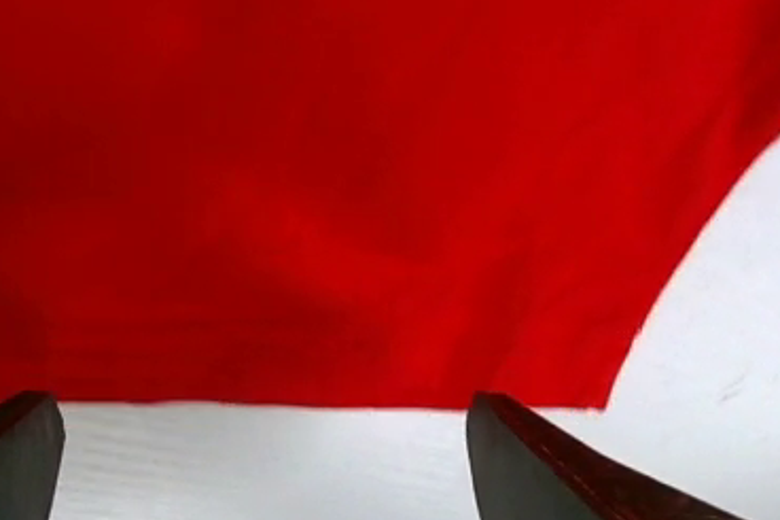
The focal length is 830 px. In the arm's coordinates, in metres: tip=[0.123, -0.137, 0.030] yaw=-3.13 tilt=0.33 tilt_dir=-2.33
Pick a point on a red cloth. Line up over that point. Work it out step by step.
Red cloth: pixel (293, 98)
Where the gripper would land: (236, 331)
Error right in the picture ≈ 0.012 m
Error up in the picture ≈ 0.049 m
Picture right, in the arm's axes = (cos(yaw), sin(yaw)) = (cos(-3.13), sin(-3.13)) = (-1.000, -0.012)
Picture up, in the arm's axes = (-sin(yaw), cos(yaw)) = (0.012, -1.000)
Move = error right * picture right + error up * picture up = 0.012 * (-1.000, -0.012) + 0.049 * (0.012, -1.000) = (-0.011, -0.049) m
Target = tip + move = (0.123, -0.137) + (-0.011, -0.049) = (0.112, -0.186) m
Length of the move = sqrt((-0.011)^2 + (-0.049)^2) = 0.050 m
Already lined up (within 0.02 m)? 0.050 >= 0.02, so no
